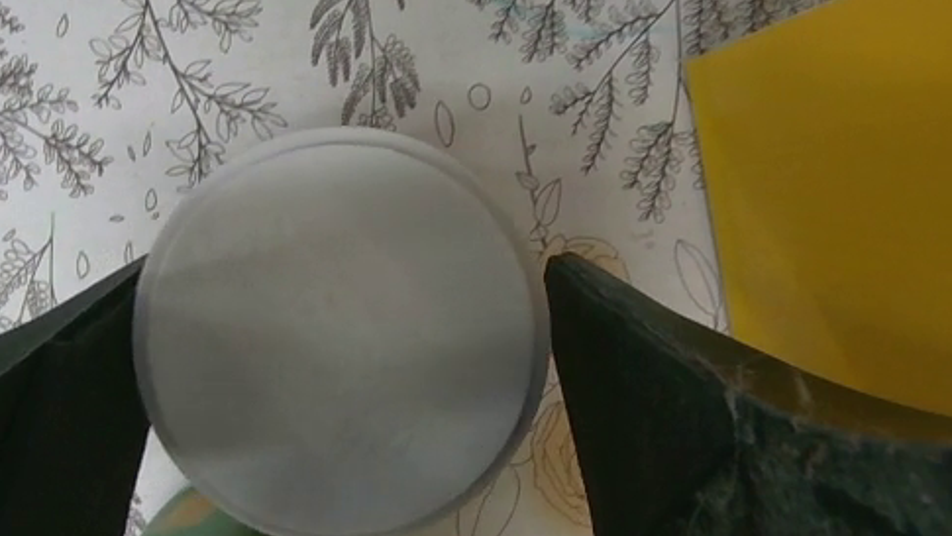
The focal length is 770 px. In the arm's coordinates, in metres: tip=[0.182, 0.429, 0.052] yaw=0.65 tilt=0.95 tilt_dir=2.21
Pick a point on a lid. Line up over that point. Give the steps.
Lid: pixel (342, 317)
Spot straight below the gripper: (360, 269)
Error right in the image ≈ -0.003 m
Error up in the image ≈ -0.005 m
Image right, in the arm's axes = (cos(yaw), sin(yaw)) = (cos(0.65), sin(0.65)) = (0.796, 0.605)
Image up, in the arm's axes = (-sin(yaw), cos(yaw)) = (-0.605, 0.796)
Move = error right · image right + error up · image up = -0.003 · (0.796, 0.605) + (-0.005) · (-0.605, 0.796) = (0.001, -0.006) m
Target = tip + move = (0.182, 0.429) + (0.001, -0.006) = (0.183, 0.423) m
Length of the move = √(0.001² + (-0.006)²) = 0.006 m
Already lined up (within 0.02 m)? 0.006 < 0.02, so yes
